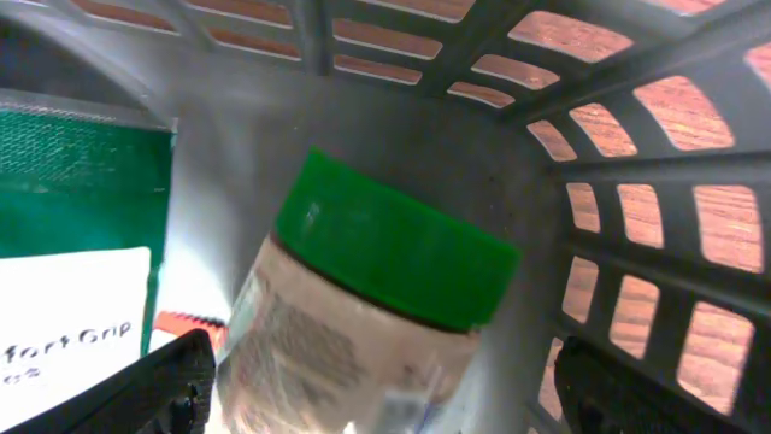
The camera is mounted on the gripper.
Looking from the bottom of the picture upward, is the jar at pixel (x=349, y=350) seen earlier than the green lid at pixel (x=393, y=241)?
yes
Suppose the picture is drawn on a screen starting at its top row. Which shows up first, the green lid at pixel (x=393, y=241) or the jar at pixel (x=349, y=350)?
the green lid
